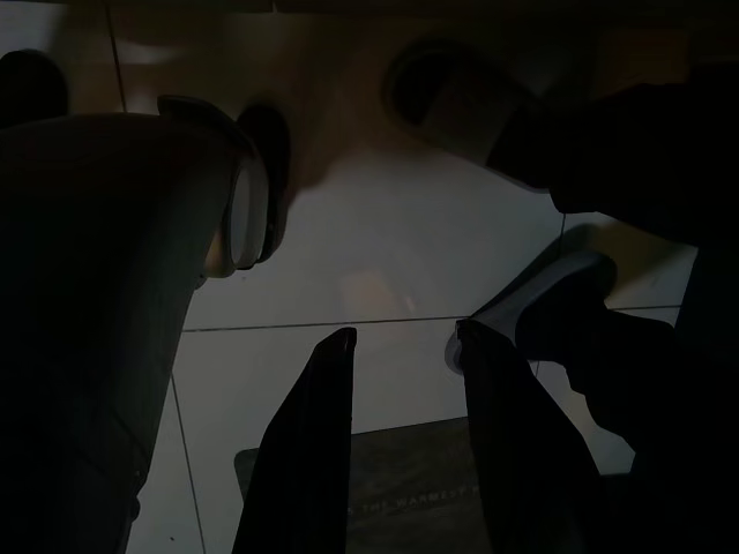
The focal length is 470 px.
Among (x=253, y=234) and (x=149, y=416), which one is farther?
(x=253, y=234)

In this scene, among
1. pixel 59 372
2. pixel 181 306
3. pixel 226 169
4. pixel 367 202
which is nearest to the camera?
pixel 59 372

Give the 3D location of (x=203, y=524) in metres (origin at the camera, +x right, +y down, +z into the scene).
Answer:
(-0.273, 0.417, 0.757)

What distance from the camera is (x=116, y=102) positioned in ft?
1.761

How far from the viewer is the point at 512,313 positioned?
0.689 meters

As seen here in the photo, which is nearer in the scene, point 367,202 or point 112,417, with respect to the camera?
point 112,417

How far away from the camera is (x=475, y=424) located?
0.303ft

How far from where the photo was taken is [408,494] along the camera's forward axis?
32.48 inches

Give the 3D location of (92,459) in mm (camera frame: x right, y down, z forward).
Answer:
(-52, 36, 87)

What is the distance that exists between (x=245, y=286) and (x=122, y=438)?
55.2 centimetres

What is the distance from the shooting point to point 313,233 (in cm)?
62.8

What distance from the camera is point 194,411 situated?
687 mm

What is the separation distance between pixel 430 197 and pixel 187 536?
2.183 ft

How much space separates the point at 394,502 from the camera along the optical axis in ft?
2.709

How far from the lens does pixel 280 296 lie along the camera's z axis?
2.143ft

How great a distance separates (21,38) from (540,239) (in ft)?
2.220

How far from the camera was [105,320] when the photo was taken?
0.099 meters

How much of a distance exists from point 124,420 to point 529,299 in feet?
2.102

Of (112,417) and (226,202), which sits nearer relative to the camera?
(112,417)

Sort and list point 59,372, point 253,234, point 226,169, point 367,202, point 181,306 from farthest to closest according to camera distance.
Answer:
point 367,202 → point 253,234 → point 226,169 → point 181,306 → point 59,372

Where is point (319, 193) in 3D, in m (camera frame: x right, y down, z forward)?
(-0.067, -0.097, 0.608)

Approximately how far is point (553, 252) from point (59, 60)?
67.2cm

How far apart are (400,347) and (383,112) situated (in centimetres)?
34.9
